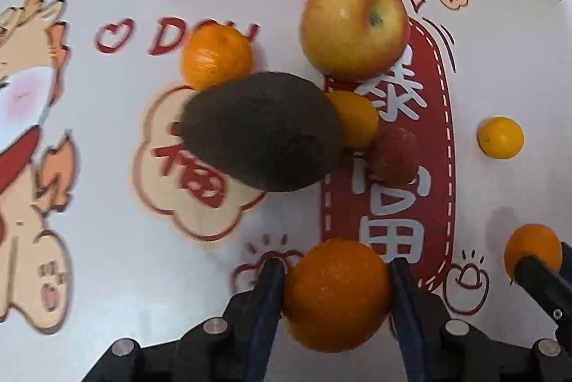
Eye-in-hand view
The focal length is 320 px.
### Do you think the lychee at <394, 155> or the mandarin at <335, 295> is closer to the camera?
The mandarin

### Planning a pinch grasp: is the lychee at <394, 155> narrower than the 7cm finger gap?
Yes

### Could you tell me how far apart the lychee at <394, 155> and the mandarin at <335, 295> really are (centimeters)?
Around 9.3cm

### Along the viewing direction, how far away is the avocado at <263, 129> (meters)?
Around 0.127m

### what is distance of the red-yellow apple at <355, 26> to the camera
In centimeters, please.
Around 14.7cm

